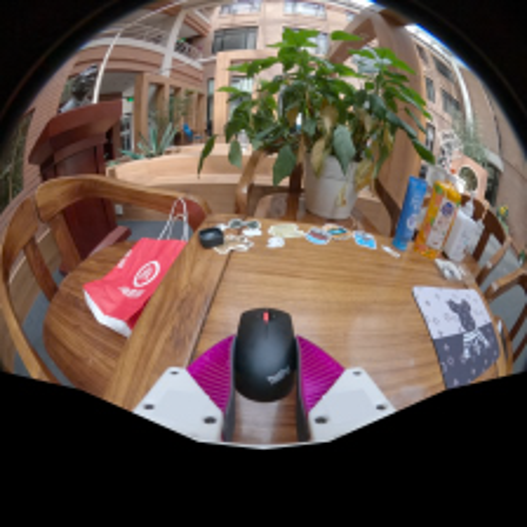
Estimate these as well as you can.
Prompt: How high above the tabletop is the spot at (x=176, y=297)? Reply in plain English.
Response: Its height is 0.0 centimeters.

